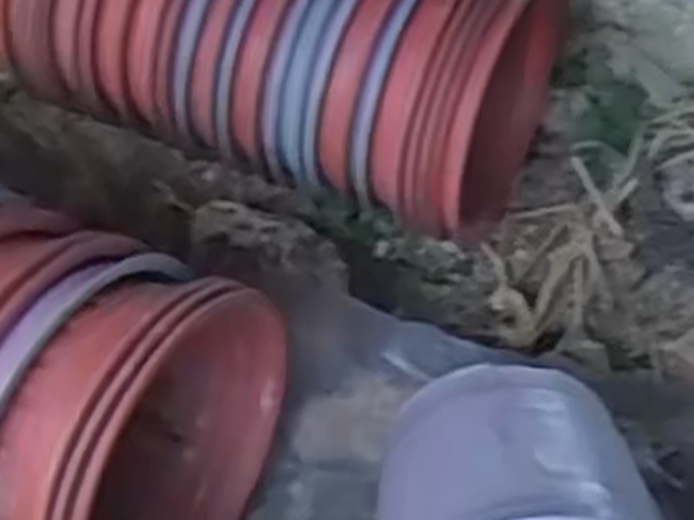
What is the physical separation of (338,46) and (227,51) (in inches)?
3.96

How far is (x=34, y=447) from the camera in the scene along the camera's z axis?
54.0 centimetres

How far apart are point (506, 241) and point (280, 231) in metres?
0.16

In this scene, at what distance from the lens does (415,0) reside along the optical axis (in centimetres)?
73.8

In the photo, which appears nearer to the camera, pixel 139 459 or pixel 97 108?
pixel 139 459

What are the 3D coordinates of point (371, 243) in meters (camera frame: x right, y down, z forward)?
(0.016, -0.011, 0.839)

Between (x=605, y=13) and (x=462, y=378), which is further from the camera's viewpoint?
(x=605, y=13)

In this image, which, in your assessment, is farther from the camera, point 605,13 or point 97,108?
point 605,13

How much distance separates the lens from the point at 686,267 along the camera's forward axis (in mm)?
824

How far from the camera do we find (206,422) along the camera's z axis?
67.4 centimetres

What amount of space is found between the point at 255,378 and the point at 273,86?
207mm

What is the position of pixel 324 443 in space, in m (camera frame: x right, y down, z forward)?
(-0.013, 0.104, 0.708)

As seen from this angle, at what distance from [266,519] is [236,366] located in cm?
9.0

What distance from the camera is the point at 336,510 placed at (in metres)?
0.70

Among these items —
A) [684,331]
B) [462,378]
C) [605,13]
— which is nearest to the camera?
[462,378]

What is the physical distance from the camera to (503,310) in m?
0.80

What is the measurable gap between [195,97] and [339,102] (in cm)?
10.9

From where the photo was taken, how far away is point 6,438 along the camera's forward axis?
1.782 feet

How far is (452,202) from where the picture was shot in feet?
2.54

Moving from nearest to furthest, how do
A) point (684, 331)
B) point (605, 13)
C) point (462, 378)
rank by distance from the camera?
point (462, 378) < point (684, 331) < point (605, 13)

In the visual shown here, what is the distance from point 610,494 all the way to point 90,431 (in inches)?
8.85

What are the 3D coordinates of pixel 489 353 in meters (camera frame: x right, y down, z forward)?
(0.086, 0.057, 0.760)

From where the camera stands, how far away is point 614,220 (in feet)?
2.80
